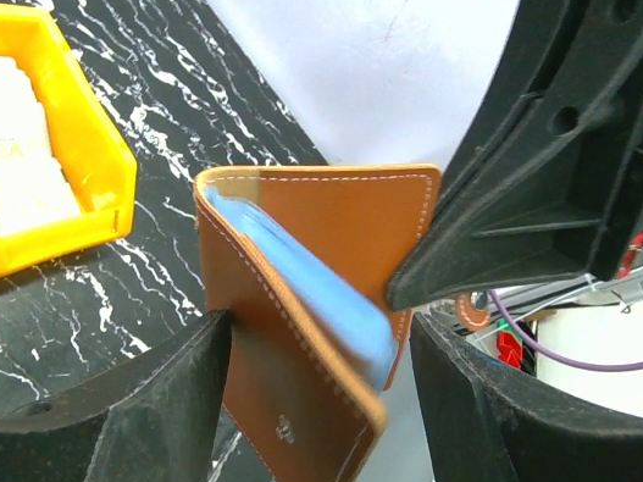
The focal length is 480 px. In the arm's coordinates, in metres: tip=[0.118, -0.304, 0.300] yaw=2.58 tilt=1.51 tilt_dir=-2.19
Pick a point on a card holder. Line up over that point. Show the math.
Card holder: at (298, 398)
Spot straight below the gripper: (4, 463)
Offset right in the image ≈ -0.010 m, ignoring height (the point only appears right of the landing spot because of the viewpoint)
Offset up in the image ≈ -0.027 m, ignoring height (the point only appears above the landing spot because of the viewpoint)
Image right, in the arm's axes = (cos(yaw), sin(yaw)) = (cos(2.58), sin(2.58)) = (-0.846, 0.533)
Image up, in the arm's axes = (-sin(yaw), cos(yaw)) = (-0.533, -0.846)
Move = offset right × image right + offset up × image up = -0.010 × (-0.846, 0.533) + (-0.027) × (-0.533, -0.846) = (0.023, 0.018) m
New position = tip + move = (0.118, -0.304) + (0.023, 0.018) = (0.141, -0.286) m
Length of the move = √(0.023² + 0.018²) = 0.029 m
Lined up before the move (within 0.02 m)? 0.029 ≥ 0.02, so no
